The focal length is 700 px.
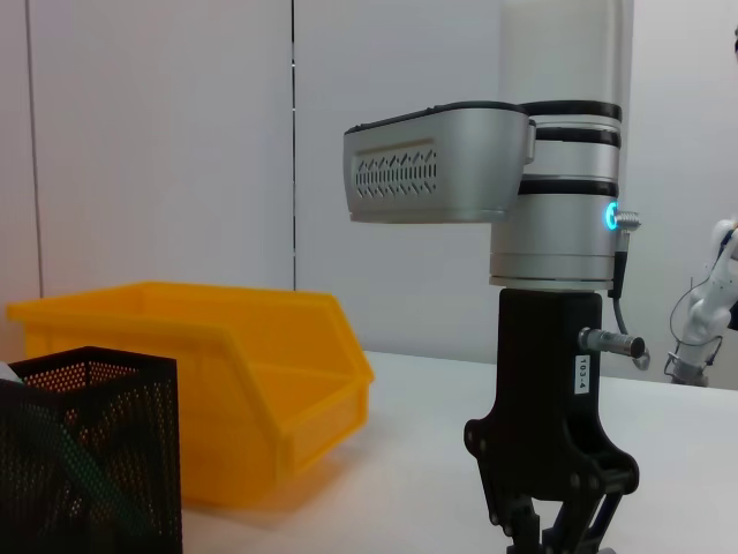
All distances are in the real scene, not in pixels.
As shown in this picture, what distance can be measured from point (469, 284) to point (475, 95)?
220 millimetres

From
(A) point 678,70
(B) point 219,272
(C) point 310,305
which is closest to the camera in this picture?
(C) point 310,305

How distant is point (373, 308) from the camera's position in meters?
0.89

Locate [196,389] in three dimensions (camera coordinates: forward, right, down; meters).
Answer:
(0.429, -0.100, 0.067)

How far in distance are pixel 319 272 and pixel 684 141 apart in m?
1.69

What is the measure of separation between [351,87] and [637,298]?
1702mm

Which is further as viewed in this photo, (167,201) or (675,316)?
(675,316)

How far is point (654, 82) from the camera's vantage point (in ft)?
7.16

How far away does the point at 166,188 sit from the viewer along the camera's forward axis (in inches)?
27.05

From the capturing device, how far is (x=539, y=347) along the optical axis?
290mm

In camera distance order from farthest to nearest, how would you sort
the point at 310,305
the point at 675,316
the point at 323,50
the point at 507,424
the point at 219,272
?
the point at 675,316 → the point at 323,50 → the point at 219,272 → the point at 310,305 → the point at 507,424

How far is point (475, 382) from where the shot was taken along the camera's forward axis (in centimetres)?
73.4

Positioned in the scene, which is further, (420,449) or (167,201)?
(167,201)

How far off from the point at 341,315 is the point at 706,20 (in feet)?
6.73

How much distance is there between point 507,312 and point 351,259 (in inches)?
23.67

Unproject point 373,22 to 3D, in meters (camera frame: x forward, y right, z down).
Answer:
(0.844, 0.014, -0.308)

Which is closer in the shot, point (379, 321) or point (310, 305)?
point (310, 305)

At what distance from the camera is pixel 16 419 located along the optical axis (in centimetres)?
33.2

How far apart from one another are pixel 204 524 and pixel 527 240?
0.27m

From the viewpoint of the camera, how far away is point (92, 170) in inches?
23.55

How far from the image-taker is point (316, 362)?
21.05 inches

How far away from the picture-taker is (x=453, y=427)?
23.65 inches

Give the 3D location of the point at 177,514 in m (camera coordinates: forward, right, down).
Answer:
(0.379, -0.099, 0.125)
